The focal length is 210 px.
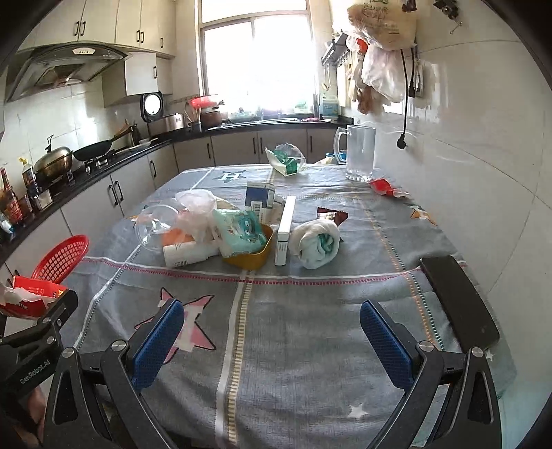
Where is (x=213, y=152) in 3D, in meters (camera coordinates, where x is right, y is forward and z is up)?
(-0.469, 1.543, 0.689)

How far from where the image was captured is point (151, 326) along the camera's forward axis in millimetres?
78

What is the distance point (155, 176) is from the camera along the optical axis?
134.3cm

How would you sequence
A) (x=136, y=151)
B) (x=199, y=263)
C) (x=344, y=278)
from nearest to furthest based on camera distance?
(x=344, y=278), (x=199, y=263), (x=136, y=151)

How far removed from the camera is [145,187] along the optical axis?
1235 mm

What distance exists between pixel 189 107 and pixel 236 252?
2158 mm

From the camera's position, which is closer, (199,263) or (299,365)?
(299,365)

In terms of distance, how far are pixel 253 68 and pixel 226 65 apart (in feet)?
0.94

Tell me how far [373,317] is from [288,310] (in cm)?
13.2

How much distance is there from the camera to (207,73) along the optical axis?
1.62m

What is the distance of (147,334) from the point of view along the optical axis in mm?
72

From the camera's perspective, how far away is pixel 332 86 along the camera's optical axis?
1474mm

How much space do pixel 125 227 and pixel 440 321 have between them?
0.57m

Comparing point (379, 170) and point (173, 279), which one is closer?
point (173, 279)

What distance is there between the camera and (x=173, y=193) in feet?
1.71

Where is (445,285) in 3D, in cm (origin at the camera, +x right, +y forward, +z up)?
(22.3, 20.0, -6.1)

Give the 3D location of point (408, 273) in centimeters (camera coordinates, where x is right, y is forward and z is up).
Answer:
(18.0, 23.6, -4.6)

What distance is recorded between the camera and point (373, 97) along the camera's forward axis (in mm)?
776

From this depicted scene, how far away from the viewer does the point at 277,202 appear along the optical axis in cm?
33.8

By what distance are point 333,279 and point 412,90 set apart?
2.319 ft

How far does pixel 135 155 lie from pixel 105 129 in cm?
66.1

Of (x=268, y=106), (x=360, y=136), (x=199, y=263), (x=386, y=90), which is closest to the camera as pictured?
(x=199, y=263)
